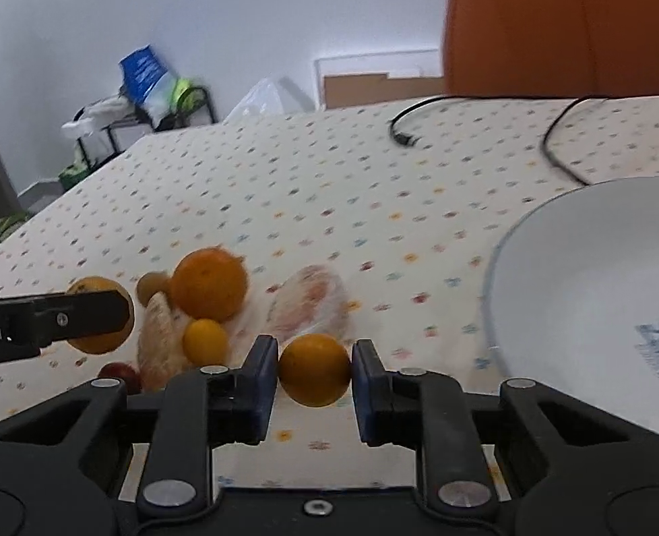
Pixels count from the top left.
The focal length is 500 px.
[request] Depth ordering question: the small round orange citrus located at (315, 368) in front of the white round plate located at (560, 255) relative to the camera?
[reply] Yes.
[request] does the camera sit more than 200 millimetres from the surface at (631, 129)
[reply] Yes.
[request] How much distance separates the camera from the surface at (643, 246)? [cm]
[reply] 23.8
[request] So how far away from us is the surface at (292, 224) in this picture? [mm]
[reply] 357
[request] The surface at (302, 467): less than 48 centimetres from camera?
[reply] Yes.
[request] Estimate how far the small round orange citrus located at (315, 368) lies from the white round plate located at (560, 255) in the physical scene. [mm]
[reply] 164
